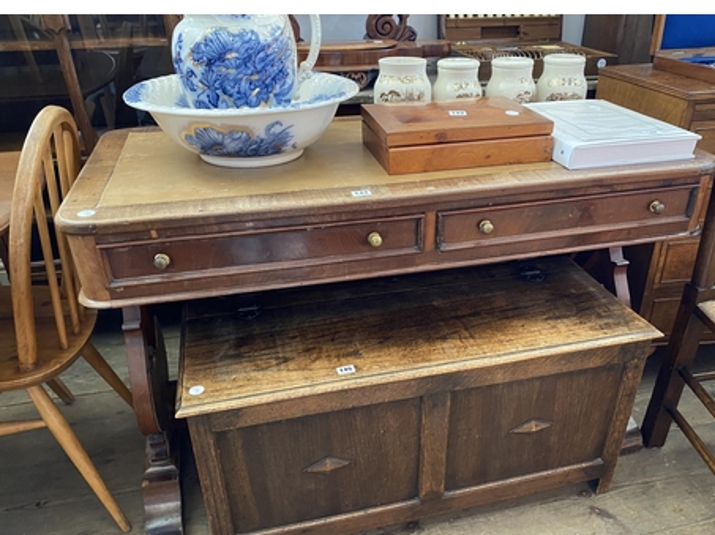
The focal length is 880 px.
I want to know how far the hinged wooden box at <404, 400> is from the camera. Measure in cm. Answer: 157.0
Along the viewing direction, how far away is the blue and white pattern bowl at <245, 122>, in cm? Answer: 145.8
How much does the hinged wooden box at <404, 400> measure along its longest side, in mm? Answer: 863
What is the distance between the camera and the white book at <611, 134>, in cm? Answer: 157.7
